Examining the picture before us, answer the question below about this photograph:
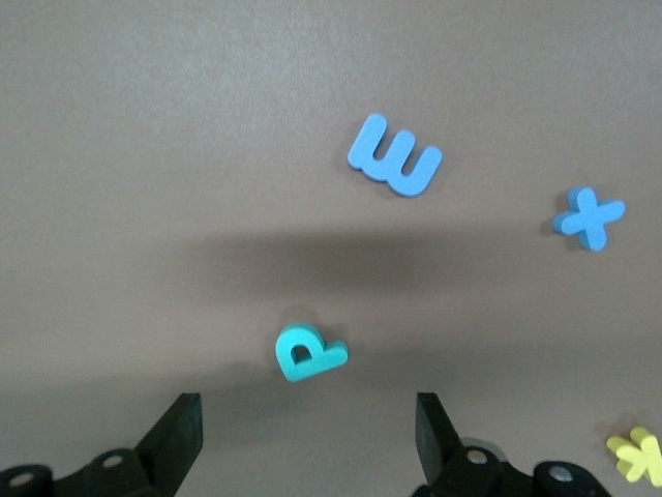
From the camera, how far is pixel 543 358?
202 millimetres

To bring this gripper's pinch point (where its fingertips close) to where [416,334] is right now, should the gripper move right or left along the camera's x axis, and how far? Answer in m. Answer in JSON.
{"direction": "right", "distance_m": 0.050}

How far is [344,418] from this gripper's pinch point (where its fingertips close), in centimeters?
4.7

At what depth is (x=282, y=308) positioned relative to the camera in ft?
0.620

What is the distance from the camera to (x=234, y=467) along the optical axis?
0.205 meters

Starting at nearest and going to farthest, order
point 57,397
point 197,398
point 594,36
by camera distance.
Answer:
1. point 197,398
2. point 594,36
3. point 57,397

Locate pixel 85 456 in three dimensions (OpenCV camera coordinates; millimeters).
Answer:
(-125, 102, 199)

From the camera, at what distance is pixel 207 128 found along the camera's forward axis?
17.1 cm

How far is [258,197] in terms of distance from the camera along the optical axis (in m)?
0.178

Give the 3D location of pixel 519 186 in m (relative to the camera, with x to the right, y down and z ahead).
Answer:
(0.085, -0.030, 0.183)

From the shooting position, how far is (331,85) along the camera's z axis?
17.0 cm

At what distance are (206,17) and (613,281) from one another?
0.222 meters

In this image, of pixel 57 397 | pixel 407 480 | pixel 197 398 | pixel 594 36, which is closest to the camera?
pixel 197 398

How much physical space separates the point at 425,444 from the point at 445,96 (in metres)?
0.139

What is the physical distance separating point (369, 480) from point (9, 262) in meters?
0.204

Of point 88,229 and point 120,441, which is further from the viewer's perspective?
point 120,441

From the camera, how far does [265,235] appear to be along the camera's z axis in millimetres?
181

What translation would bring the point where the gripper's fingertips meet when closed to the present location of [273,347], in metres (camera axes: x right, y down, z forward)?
(-0.019, -0.017, 0.028)

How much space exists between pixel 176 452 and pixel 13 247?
0.404ft

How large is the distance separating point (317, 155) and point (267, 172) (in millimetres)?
23

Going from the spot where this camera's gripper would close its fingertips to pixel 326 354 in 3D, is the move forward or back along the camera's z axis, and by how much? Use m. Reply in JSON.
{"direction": "forward", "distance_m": 0.021}

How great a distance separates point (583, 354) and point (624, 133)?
109 millimetres

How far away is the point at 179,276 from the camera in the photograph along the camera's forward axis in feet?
0.601

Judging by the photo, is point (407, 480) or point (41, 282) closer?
point (41, 282)

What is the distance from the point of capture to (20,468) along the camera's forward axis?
100 millimetres

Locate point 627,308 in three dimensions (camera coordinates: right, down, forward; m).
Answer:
(0.147, 0.028, 0.199)
